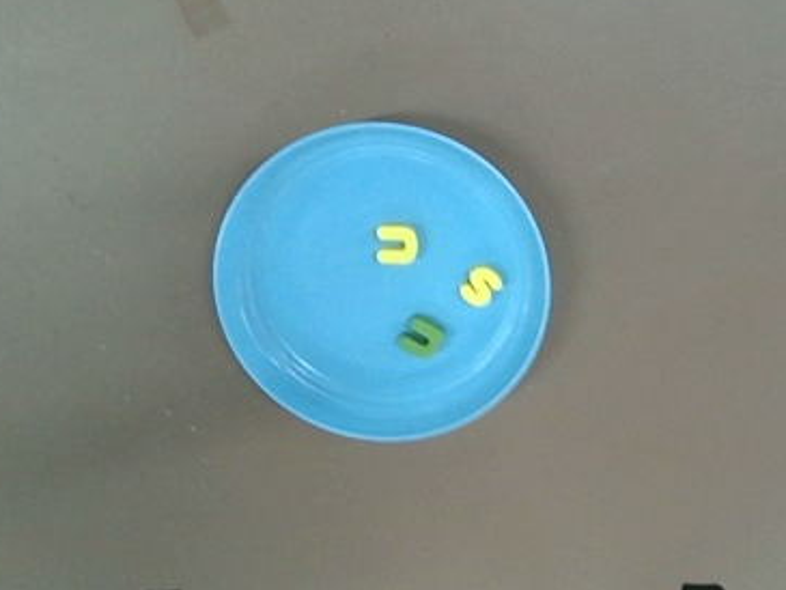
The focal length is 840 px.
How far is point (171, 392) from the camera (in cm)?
53.8
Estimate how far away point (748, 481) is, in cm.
56.8
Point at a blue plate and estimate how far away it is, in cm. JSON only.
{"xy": [371, 347], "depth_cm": 52.3}
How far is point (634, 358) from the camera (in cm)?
53.6
